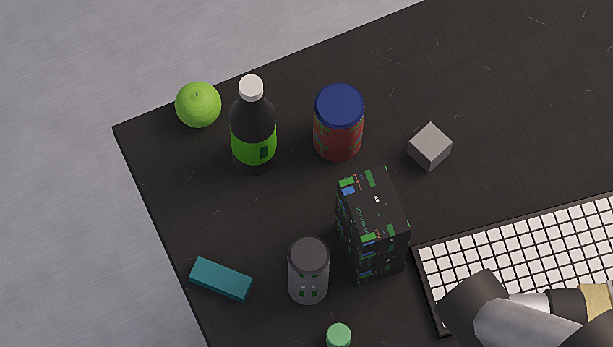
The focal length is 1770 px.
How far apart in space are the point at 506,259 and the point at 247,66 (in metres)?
0.913

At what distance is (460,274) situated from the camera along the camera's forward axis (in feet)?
7.605

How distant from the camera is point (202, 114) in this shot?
2.364m

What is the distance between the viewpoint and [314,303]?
2.314 meters

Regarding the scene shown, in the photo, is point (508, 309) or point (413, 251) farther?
point (413, 251)

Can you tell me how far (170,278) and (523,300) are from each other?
105.3 cm

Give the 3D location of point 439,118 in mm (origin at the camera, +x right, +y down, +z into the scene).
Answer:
(182, -75, 2418)

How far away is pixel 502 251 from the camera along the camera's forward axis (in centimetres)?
233.0

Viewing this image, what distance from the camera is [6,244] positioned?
2981 mm

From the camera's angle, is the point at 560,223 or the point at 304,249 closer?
the point at 304,249

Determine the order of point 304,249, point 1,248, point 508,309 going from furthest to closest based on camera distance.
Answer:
point 1,248 > point 304,249 > point 508,309

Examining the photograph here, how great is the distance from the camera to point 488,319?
1980 millimetres

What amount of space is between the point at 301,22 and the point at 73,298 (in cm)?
63.6

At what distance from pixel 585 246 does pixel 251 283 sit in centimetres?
44.2

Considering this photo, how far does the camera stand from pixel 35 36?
10.248 ft

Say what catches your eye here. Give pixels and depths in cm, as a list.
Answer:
- cylinder [338,335]: 227.4 cm
- cube [429,147]: 235.7 cm

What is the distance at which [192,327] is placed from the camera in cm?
293.1

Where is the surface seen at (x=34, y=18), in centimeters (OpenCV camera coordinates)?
(-48.2, -27.5, 313.6)
